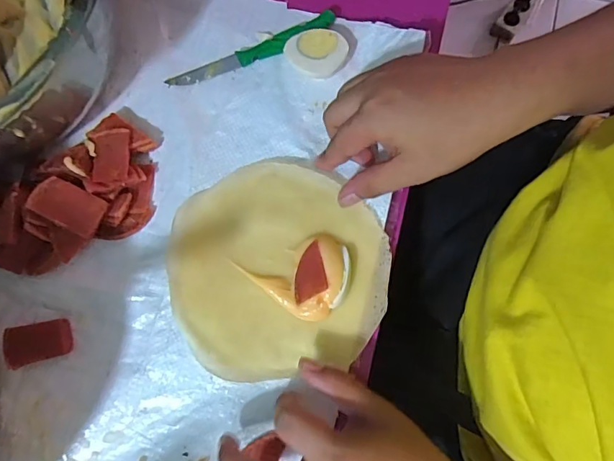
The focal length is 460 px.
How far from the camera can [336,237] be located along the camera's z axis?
367 millimetres

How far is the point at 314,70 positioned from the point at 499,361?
261 millimetres

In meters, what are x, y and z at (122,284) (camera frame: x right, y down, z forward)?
(-0.146, 0.043, 0.371)

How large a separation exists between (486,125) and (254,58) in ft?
0.669

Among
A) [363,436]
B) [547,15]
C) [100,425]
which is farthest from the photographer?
[547,15]

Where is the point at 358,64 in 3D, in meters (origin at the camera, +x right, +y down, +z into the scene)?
(0.044, -0.142, 0.393)

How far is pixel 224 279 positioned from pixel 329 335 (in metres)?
0.093

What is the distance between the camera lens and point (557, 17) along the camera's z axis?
1.113m

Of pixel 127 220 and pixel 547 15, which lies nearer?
pixel 127 220

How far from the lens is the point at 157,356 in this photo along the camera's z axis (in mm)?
357

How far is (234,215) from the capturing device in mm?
371

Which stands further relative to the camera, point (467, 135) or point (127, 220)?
point (127, 220)

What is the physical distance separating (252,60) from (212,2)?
65 mm

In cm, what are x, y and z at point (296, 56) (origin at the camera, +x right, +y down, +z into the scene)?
(-0.8, -14.2, 37.8)

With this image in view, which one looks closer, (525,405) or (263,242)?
(525,405)

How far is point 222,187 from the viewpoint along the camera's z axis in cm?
37.8

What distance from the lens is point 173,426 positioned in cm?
35.1

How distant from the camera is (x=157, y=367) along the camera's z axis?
355 millimetres

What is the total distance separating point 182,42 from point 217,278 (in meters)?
0.207

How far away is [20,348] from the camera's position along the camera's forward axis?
355 mm

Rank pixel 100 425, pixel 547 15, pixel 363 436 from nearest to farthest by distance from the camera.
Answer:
pixel 363 436
pixel 100 425
pixel 547 15

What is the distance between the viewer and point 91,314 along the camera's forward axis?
14.48 inches

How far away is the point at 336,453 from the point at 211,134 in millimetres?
262
